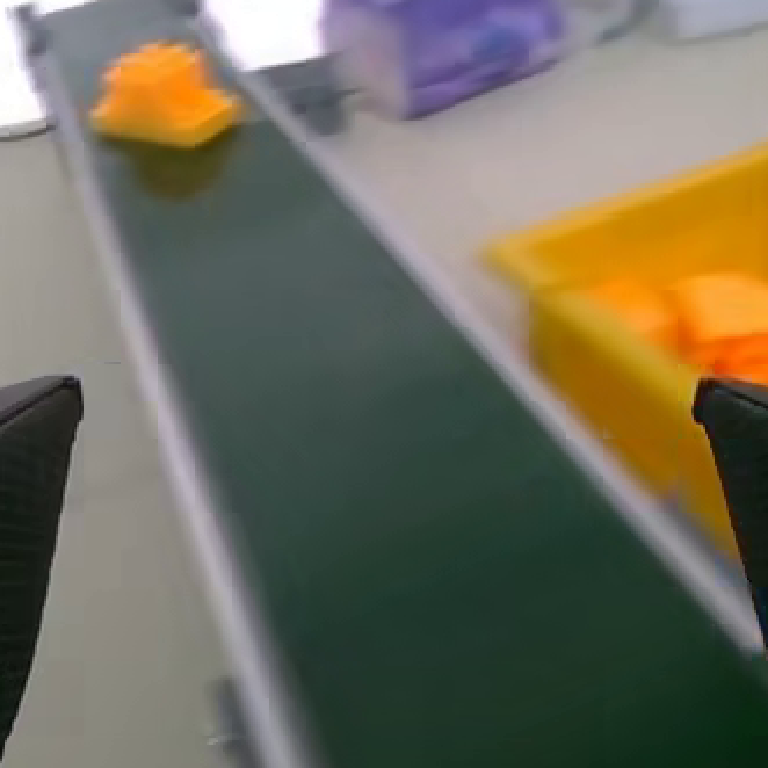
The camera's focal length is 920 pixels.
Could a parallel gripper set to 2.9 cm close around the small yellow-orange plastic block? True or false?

False.

